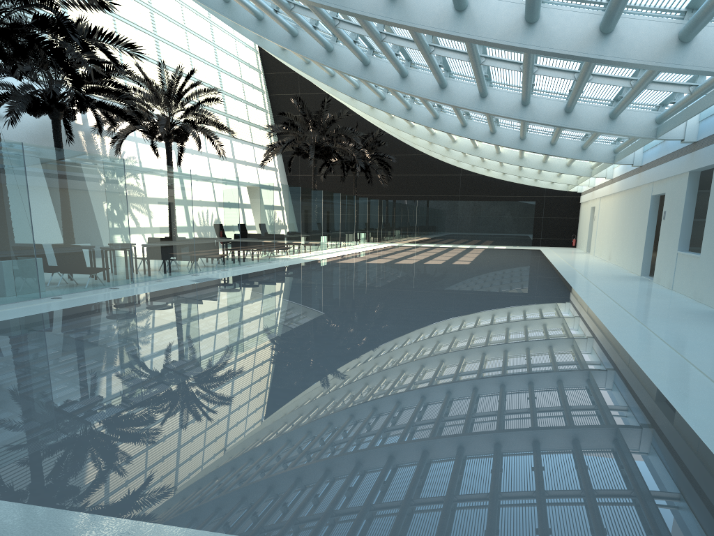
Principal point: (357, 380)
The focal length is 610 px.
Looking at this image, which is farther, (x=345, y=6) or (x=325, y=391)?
(x=345, y=6)

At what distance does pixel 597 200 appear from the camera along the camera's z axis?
28.6 metres

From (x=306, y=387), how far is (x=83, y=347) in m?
3.24

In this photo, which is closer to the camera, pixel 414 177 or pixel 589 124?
pixel 589 124

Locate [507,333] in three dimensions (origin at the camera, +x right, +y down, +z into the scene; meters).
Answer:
(2.13, -0.67, 8.56)

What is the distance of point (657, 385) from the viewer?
5.95 meters

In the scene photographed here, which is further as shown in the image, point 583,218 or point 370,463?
point 583,218

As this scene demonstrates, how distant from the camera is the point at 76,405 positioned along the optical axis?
5.05 meters

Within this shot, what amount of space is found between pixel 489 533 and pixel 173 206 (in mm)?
13942

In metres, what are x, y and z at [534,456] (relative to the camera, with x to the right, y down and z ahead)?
(1.20, 0.51, 4.10)

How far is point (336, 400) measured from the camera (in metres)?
5.30

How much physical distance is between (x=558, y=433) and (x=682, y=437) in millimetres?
915

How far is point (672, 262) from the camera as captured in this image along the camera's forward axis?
14333 millimetres

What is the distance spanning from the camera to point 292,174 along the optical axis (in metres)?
40.4

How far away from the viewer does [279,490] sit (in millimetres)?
3522

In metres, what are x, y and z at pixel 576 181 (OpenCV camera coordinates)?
(10.96, -9.96, 30.29)

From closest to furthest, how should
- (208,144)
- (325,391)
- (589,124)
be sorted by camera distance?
(325,391) < (589,124) < (208,144)

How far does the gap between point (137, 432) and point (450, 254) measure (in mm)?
25493

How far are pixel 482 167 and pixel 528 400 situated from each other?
2858 centimetres

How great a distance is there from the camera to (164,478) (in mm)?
3667

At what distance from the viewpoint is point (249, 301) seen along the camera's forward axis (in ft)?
37.6

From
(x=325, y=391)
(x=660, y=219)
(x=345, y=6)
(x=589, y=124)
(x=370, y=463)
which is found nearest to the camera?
(x=370, y=463)

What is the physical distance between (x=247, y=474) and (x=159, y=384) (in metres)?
2.34
